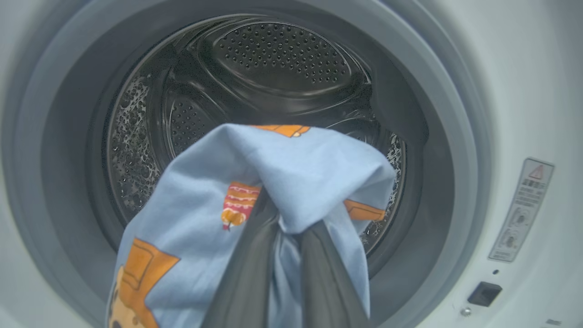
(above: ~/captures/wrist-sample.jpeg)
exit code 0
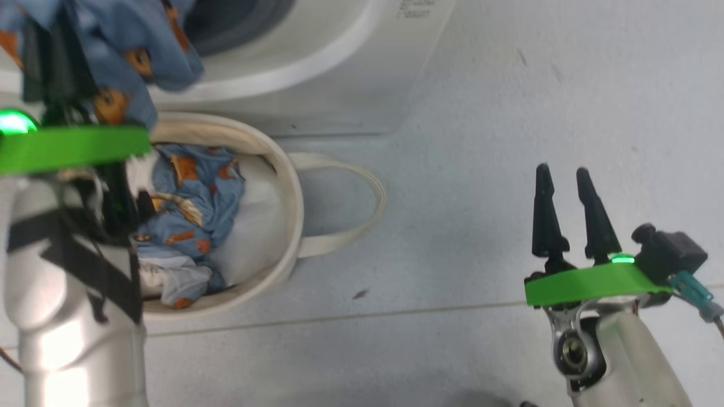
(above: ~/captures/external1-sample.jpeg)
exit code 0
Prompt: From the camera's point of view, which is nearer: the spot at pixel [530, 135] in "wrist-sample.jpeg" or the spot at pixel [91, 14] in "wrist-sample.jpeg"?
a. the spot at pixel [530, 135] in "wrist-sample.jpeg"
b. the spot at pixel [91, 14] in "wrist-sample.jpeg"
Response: b

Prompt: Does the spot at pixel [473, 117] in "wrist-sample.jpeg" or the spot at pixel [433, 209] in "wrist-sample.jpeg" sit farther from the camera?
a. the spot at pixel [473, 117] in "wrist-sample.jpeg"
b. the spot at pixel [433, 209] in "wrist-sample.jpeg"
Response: b

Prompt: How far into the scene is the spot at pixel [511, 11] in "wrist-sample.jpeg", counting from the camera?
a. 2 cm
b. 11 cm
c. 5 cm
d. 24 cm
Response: b

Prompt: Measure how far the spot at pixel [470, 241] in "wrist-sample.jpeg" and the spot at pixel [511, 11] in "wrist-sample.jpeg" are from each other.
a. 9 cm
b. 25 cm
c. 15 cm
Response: c

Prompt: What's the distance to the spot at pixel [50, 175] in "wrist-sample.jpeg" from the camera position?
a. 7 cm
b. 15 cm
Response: b

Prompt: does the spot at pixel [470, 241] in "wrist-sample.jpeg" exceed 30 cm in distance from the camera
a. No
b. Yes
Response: a

